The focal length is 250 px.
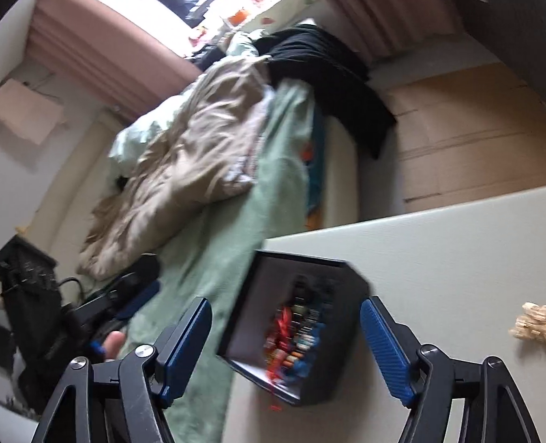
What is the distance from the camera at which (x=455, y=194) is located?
592 millimetres

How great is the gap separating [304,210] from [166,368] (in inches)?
15.67

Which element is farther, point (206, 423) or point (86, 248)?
point (86, 248)

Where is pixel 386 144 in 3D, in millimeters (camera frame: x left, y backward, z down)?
(-434, -867, -306)

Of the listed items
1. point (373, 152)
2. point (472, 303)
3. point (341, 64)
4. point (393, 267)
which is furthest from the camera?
point (373, 152)

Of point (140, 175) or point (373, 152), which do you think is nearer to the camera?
point (373, 152)

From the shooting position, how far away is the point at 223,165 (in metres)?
0.45

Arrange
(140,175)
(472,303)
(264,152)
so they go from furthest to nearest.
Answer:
(140,175) → (264,152) → (472,303)

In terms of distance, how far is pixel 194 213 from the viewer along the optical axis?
0.51m

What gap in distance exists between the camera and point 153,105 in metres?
1.82

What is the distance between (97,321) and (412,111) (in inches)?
44.48

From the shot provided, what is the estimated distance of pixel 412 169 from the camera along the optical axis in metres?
0.74

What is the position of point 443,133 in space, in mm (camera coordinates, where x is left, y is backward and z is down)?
(-604, -705, -329)

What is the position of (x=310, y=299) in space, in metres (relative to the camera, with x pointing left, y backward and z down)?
(-0.031, -0.201, 0.066)

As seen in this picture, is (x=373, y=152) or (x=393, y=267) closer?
(x=393, y=267)

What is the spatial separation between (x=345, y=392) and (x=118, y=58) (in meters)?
2.22

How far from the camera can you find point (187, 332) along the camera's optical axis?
0.287 ft

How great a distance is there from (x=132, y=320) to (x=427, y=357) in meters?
0.64

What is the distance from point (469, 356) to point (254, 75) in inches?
28.41

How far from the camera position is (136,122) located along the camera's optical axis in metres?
1.21

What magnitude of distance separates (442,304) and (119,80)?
2.35 meters

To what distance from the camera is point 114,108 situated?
1805 mm

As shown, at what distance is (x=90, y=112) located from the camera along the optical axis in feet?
5.94
